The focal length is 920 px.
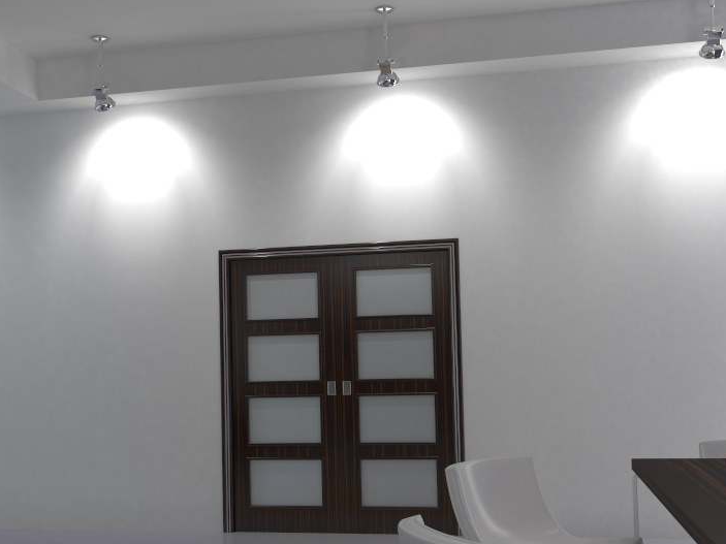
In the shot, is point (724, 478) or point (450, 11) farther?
point (450, 11)

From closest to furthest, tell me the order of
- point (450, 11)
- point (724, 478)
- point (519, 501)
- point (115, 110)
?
point (724, 478), point (519, 501), point (450, 11), point (115, 110)

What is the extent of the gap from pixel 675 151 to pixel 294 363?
118 inches

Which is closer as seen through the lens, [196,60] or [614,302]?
[614,302]

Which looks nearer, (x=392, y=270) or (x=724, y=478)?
(x=724, y=478)

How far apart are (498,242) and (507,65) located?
120 cm

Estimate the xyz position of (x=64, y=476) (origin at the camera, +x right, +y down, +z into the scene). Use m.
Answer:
(-2.26, 1.55, 6.81)

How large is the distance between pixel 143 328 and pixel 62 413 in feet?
2.99

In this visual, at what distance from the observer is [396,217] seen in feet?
21.4

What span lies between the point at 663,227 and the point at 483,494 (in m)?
3.24

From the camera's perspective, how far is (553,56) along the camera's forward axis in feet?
20.2

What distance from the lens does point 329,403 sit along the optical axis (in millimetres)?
6514

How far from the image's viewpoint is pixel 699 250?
6133 mm

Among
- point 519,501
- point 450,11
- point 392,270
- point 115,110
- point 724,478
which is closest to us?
point 724,478

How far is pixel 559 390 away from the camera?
6.21 metres

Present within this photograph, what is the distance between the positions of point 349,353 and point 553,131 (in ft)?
6.86

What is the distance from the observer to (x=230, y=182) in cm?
679

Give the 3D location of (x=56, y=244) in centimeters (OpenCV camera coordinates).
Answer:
(-235, -21, 700)

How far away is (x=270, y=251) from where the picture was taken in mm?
6671

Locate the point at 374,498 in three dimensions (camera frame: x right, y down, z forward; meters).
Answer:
(0.08, 1.60, 6.41)

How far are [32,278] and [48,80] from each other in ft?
4.91

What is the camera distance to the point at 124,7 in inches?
232

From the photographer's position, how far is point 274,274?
21.9ft
